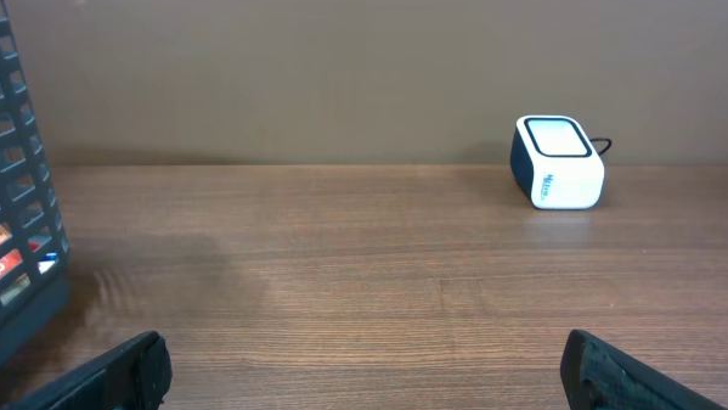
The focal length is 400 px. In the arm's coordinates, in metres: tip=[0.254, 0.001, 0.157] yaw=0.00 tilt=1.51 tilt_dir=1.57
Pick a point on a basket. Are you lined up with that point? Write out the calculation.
Basket: pixel (21, 236)
Spot straight below the gripper: below the picture
Gap right in the picture ≈ -0.258 m
Gap up in the picture ≈ 0.177 m
Picture right, in the arm's axes = (cos(yaw), sin(yaw)) = (cos(0.00), sin(0.00)) = (1.000, 0.000)
Picture up, in the arm's axes = (-sin(yaw), cos(yaw)) = (0.000, 1.000)
Move = gap right · picture right + gap up · picture up = -0.258 · (1.000, 0.000) + 0.177 · (0.000, 1.000) = (-0.258, 0.177) m
Target = tip + move = (0.254, 0.001) + (-0.258, 0.177) = (-0.004, 0.178) m
Distance to move = √((-0.258)² + 0.177²) = 0.313 m
Lined up (within 0.02 m)? 0.313 ≥ 0.02, so no
